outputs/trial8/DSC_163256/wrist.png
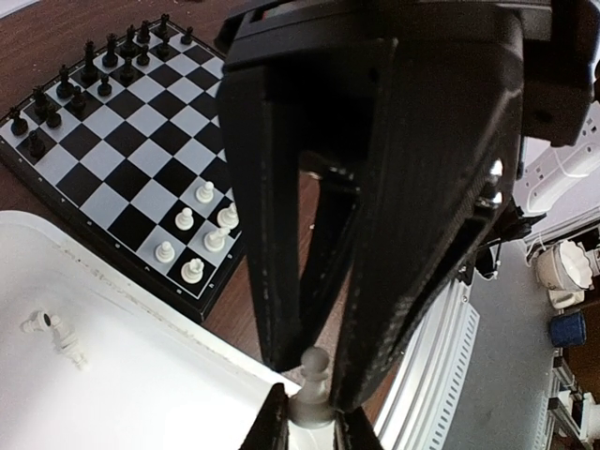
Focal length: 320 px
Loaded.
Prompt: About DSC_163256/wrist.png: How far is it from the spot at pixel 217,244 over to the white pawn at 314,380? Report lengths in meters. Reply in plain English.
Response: ~0.195 metres

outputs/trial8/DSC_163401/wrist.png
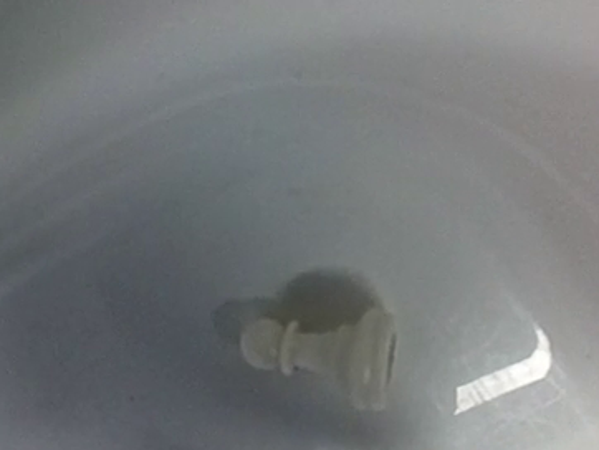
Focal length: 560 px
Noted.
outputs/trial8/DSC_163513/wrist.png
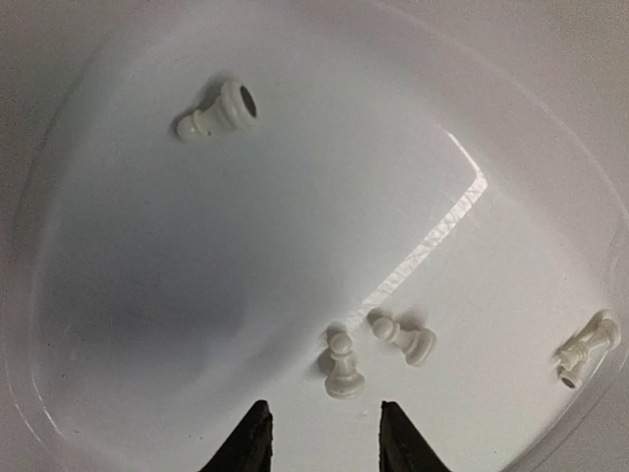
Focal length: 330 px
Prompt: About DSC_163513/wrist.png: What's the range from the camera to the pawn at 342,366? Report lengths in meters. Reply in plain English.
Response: Roughly 0.127 metres.

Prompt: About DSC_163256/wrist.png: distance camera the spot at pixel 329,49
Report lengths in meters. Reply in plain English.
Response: Somewhere near 0.055 metres.

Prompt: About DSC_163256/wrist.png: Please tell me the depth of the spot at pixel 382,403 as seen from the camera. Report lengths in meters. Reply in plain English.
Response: That's 0.310 metres.

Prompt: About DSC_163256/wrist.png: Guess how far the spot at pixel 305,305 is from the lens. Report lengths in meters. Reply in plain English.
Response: It's roughly 0.096 metres from the lens.

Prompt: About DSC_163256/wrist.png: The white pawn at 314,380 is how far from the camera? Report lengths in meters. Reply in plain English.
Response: Its depth is about 0.083 metres.

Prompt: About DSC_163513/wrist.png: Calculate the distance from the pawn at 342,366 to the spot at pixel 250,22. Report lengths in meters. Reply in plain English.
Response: Straight line: 0.128 metres.

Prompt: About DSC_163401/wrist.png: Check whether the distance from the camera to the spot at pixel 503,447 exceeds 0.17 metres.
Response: no

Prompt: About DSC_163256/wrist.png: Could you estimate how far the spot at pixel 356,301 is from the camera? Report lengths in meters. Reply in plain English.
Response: 0.060 metres from the camera.

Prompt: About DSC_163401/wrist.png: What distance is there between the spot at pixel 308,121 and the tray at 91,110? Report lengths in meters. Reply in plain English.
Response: They're about 0.036 metres apart.

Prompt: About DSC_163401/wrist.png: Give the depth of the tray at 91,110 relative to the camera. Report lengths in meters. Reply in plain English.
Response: About 0.086 metres.

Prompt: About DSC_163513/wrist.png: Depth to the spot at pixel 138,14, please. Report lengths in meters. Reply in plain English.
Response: Roughly 0.072 metres.

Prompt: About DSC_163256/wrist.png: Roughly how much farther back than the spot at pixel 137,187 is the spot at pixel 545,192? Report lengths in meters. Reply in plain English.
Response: 0.071 metres.

